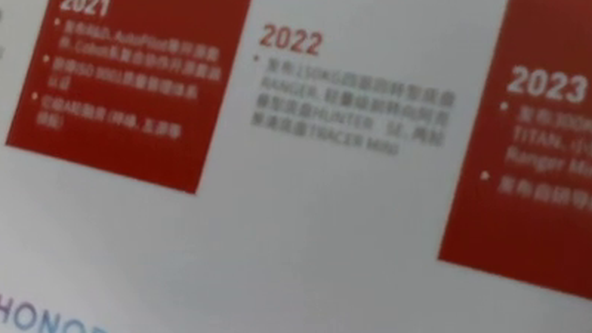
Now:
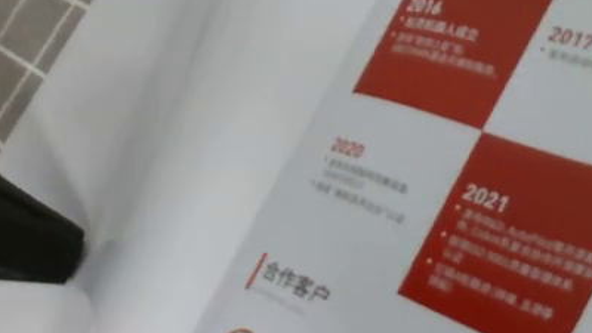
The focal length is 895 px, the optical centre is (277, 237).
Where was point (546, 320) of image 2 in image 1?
[175, 140]
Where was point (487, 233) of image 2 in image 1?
[93, 45]
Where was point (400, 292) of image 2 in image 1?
[8, 142]
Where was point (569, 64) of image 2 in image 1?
out of view
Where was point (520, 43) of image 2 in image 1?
out of view
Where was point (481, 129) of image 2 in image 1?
out of view
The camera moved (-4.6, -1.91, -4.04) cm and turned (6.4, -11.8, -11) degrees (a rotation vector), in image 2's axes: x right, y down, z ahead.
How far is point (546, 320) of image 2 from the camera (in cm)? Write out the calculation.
Same point in image 1: (175, 140)
Lens distortion: small
Corrected for the turn = (175, 140) rotated by (-6.4, 11.8, 11) degrees = (370, 240)
Shift in x = 370 - 546 = -176 px
Pixels from centre = 370 - 277 = 93 px
Depth = (focal length * move right - pixels from centre * move ahead) / shift = (895 * (-4.6) - 93 * (-4.04)) / (-176) = (-4117 - (-375.72)) / (-176) = -3741.28 / (-176) = 21.3 cm
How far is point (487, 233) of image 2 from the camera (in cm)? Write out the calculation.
Same point in image 1: (93, 45)
Lens distortion: small
Corrected for the turn = (93, 45) rotated by (-6.4, 11.8, 11) degrees = (310, 137)
Shift in x = 310 - 487 = -177 px
Pixels from centre = 310 - 277 = 33 px
Depth = (focal length * move right - pixels from centre * move ahead) / shift = (895 * (-4.6) - 33 * (-4.04)) / (-177) = (-4117 - (-133.32)) / (-177) = -3983.68 / (-177) = 22.5 cm
